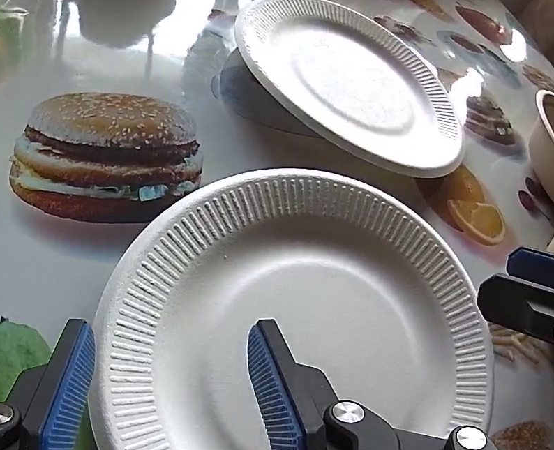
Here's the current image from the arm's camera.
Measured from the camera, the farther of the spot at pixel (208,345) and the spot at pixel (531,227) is the spot at pixel (531,227).
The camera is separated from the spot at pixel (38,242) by 16.2 cm.
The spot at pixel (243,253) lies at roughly 18.3 cm from the camera.
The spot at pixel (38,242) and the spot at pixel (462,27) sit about 51.6 cm from each other.
